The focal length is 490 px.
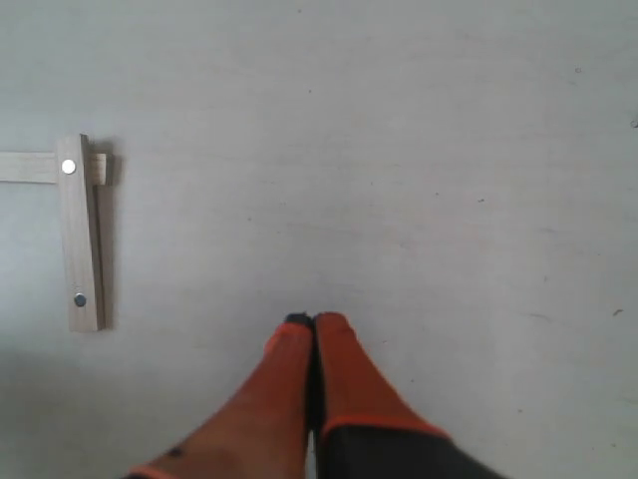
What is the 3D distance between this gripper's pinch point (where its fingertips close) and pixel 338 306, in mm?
138

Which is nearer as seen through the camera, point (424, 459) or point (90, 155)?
point (424, 459)

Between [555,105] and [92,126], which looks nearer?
[555,105]

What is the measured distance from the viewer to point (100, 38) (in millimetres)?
293

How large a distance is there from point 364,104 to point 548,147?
94mm

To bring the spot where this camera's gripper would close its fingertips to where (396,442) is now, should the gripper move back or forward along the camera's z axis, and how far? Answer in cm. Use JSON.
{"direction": "back", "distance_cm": 5.3}

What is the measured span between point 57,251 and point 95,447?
112mm

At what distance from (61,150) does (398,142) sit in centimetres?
19.1

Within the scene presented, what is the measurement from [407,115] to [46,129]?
212 millimetres

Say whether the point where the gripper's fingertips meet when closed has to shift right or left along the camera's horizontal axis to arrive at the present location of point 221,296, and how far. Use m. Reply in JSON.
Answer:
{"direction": "left", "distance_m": 0.052}

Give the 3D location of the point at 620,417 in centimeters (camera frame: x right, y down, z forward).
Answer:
(14.1, 9.2, 23.0)

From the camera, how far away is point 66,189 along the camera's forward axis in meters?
0.282

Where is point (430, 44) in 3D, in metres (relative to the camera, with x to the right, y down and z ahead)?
(0.059, -0.091, 0.258)

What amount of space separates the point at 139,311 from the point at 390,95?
0.598 ft

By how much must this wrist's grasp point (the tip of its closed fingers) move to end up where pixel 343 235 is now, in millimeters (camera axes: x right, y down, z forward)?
(14, -23, 139)

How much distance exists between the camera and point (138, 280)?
0.279m

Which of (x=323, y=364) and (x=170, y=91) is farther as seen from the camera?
(x=170, y=91)

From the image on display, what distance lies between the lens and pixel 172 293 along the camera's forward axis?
0.900 ft

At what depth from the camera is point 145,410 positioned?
0.896 feet

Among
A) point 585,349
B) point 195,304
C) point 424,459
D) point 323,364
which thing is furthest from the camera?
point 195,304

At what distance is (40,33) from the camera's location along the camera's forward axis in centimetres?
30.1

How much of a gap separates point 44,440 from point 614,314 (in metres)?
0.310

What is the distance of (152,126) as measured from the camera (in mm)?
283

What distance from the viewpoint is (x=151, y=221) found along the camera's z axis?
28.0 centimetres

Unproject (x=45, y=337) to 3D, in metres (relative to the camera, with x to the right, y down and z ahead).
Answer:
(-0.157, 0.068, 0.286)

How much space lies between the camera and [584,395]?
234 mm

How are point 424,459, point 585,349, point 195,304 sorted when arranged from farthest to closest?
point 195,304 → point 585,349 → point 424,459
